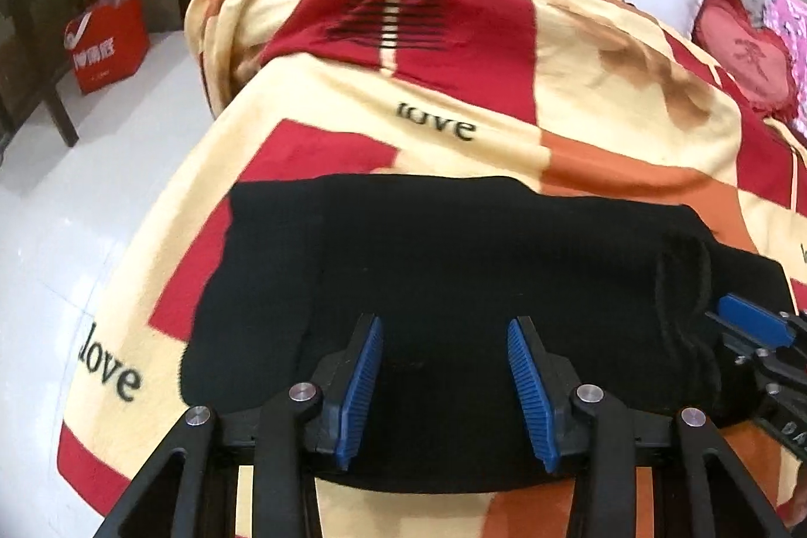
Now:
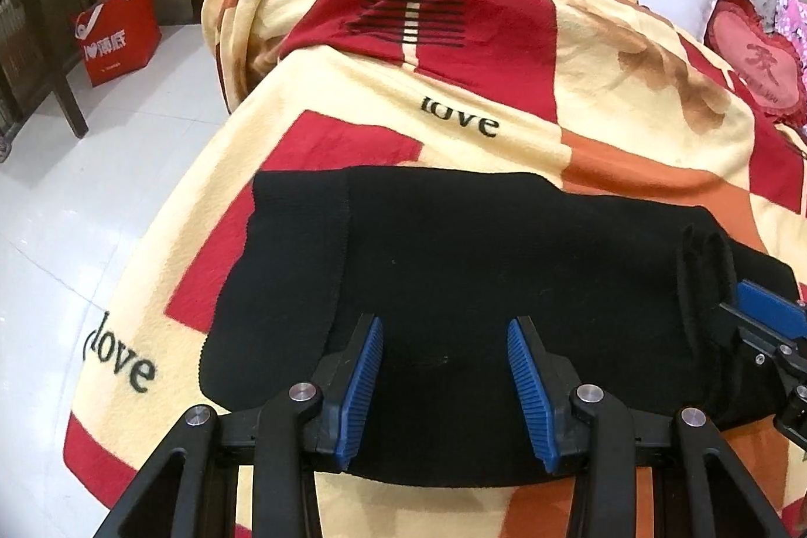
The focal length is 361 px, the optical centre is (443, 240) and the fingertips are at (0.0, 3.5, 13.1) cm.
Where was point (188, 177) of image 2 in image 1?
[169, 189]
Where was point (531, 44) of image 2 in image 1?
[510, 45]
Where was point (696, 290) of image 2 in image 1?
[675, 293]
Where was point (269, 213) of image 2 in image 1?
[246, 223]
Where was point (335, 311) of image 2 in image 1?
[310, 318]
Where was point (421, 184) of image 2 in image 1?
[397, 191]
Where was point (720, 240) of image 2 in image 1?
[698, 246]
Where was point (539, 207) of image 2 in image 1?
[518, 210]
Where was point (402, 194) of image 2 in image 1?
[378, 201]
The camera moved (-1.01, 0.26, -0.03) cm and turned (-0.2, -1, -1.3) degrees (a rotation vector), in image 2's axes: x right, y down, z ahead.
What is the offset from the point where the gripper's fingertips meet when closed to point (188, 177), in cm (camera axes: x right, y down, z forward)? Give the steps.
Match in image 1: (169, 189)
Lens distortion: too large to triangulate
Depth by eye: about 17.8 cm
Right of the camera: about -15.6 cm
Down from the camera: about -3.8 cm
From the fingertips = (right, down, depth) - fingertips = (-15.6, -3.8, 17.8) - (0.0, 3.5, 13.1) = (-15.6, -7.3, 4.7) cm
Is that point where the fingertips would close? no
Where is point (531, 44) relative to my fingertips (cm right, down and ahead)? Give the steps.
Match in image 1: (510, 45)
Lens distortion: too large to triangulate
Depth by eye: about 28.1 cm
Right of the camera: about 7.8 cm
Down from the camera: about -17.3 cm
From the fingertips = (right, down, depth) - fingertips = (7.8, -17.3, 28.1) - (0.0, 3.5, 13.1) = (7.8, -20.8, 15.0) cm
Is that point where the fingertips would close? no
